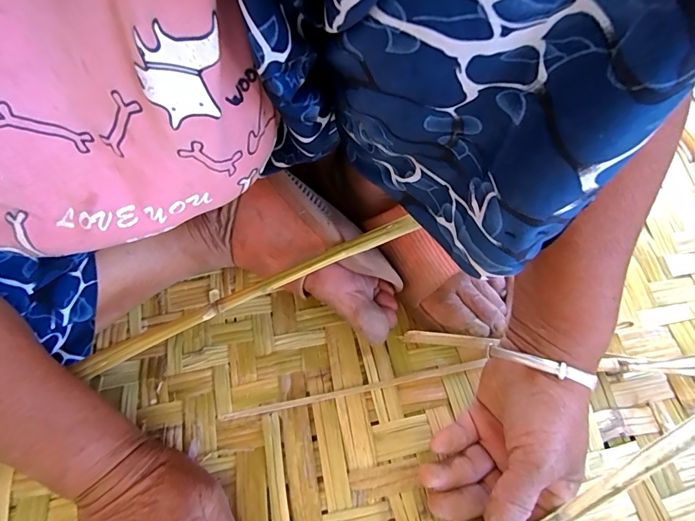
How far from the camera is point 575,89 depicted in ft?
0.370

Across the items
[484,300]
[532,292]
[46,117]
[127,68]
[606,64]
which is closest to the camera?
[606,64]

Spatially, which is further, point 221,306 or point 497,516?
point 221,306

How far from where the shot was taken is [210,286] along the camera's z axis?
381 mm

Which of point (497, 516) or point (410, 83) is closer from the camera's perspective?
point (410, 83)

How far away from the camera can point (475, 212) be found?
0.175m

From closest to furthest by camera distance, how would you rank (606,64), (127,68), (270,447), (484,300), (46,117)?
(606,64) → (127,68) → (46,117) → (270,447) → (484,300)

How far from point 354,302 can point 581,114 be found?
0.699 ft

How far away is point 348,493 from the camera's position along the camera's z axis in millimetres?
288

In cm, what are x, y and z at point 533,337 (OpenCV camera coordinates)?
(11.7, 4.9, 26.3)

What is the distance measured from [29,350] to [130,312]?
0.112 meters

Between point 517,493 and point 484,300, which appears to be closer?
point 517,493

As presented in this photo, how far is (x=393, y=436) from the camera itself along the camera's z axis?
1.019ft

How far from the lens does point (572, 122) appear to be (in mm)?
117

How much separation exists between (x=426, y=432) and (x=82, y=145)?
0.284m

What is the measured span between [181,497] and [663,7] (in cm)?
31.2

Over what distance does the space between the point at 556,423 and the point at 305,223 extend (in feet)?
0.696

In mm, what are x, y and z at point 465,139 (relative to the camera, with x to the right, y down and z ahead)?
(46, -46, 163)

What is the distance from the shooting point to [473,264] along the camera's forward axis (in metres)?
0.198

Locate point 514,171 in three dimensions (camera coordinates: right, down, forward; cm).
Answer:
(5.8, -3.1, 14.7)

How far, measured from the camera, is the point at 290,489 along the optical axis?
0.292 m

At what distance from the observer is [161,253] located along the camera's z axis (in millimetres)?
343
